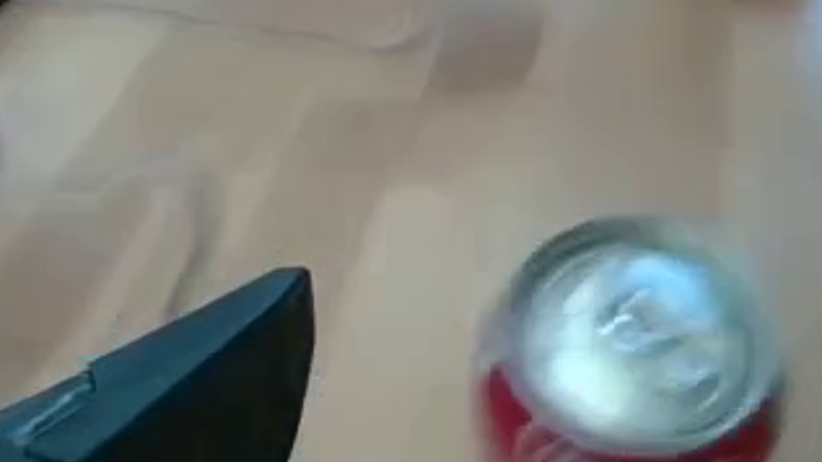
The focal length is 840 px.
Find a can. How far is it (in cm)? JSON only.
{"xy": [634, 393], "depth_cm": 15.6}
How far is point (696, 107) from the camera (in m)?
0.375
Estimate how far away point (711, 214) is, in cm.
33.4
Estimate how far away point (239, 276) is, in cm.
31.7
